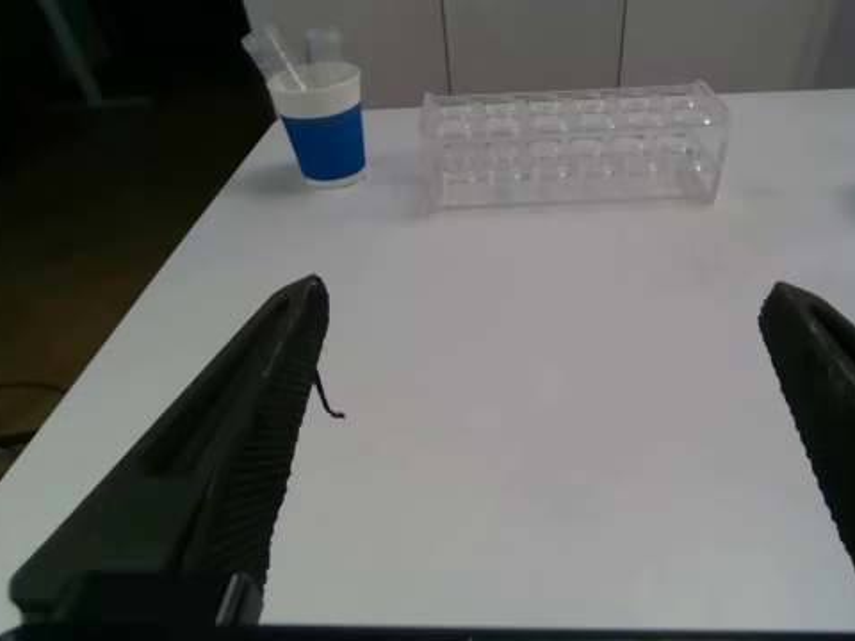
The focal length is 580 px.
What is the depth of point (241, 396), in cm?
8.6
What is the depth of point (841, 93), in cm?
64.3
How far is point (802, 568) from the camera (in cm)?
24.6
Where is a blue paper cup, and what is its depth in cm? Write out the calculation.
Location: (319, 113)
Edges: (313, 65), (321, 186)
Apparent size = √((321 - 313)² + (186 - 65)²) = 121 px
True size ≈ 10.4 cm
Depth = focal length · true size / apparent size = 580 · 10.4 / 121 = 49.9 cm
